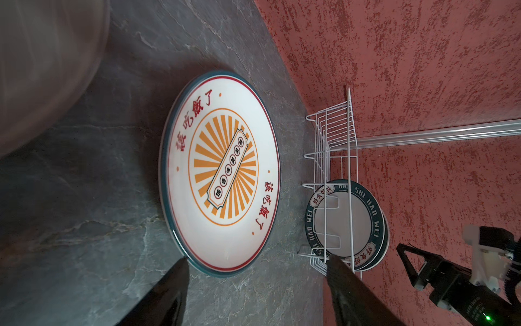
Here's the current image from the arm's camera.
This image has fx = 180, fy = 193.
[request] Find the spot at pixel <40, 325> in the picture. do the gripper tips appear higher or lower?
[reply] The gripper tips are higher in the picture.
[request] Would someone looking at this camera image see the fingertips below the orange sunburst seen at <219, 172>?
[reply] Yes.
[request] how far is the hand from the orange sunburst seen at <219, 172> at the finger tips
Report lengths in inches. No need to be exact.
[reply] About 5 inches from the orange sunburst seen at <219, 172>.
